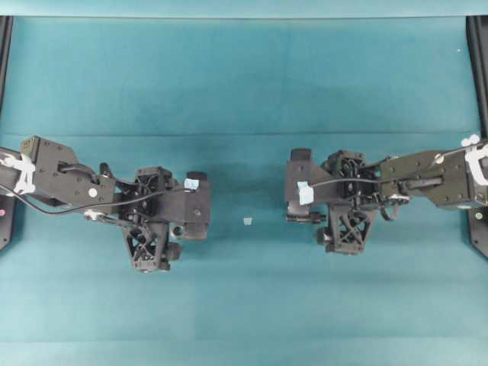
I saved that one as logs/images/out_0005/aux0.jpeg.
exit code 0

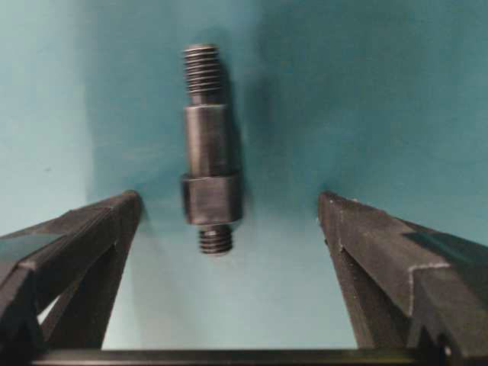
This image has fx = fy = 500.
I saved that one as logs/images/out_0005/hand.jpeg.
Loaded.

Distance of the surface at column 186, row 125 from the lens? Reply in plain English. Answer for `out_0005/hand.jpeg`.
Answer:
The depth at the surface at column 186, row 125 is 0.151 meters.
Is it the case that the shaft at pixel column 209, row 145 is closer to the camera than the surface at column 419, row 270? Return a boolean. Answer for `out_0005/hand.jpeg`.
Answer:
False
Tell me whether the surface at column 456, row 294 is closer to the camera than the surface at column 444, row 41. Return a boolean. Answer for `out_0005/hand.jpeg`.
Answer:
True
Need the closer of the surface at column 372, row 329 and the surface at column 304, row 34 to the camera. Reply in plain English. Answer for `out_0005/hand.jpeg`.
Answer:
Of the surface at column 372, row 329 and the surface at column 304, row 34, the camera is closer to the surface at column 372, row 329.
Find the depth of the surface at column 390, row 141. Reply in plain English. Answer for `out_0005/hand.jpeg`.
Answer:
The surface at column 390, row 141 has a depth from the camera of 0.161 meters.
